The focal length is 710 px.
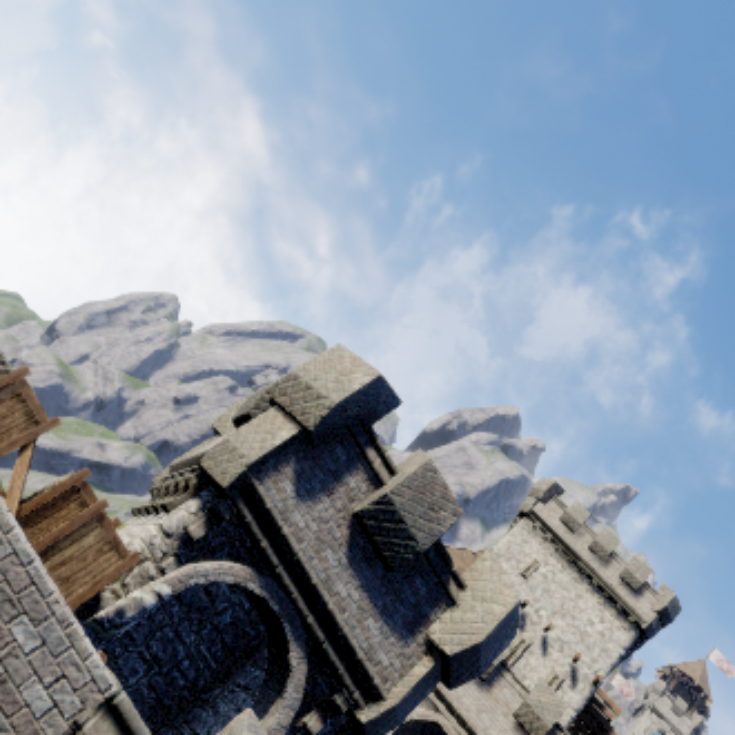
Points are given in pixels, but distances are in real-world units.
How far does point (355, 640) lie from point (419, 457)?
3.53 meters

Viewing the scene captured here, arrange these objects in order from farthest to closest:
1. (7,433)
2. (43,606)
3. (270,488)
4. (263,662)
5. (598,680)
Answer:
(598,680) > (263,662) > (270,488) > (7,433) > (43,606)

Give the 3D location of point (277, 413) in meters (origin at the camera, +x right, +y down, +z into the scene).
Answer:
(-1.65, 0.81, 14.16)

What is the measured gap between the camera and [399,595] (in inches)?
558

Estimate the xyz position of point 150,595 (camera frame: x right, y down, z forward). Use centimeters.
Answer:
(-346, 365, 1262)

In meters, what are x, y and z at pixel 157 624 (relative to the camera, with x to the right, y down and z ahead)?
(-4.39, 5.42, 16.64)

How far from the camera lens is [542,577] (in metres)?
46.7

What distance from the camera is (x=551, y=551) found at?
157 feet

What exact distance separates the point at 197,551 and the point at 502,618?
19.4ft

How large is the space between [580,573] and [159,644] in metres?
36.1

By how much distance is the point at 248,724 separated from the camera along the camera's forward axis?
8.90 meters

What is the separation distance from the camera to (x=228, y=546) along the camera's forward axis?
1356 cm

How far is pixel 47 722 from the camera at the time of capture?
7926 mm

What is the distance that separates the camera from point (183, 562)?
13214 mm

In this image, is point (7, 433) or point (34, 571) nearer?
point (34, 571)

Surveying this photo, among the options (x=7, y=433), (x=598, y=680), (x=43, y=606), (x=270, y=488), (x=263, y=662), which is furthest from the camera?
(x=598, y=680)

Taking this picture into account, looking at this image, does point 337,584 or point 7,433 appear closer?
point 7,433

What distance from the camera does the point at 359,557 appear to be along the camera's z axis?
1399cm

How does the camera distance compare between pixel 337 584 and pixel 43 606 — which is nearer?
pixel 43 606

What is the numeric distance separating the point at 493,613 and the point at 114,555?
704 centimetres

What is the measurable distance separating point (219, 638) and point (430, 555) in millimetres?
5653

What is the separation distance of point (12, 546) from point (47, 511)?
407 centimetres

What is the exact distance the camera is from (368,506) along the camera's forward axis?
1385 cm
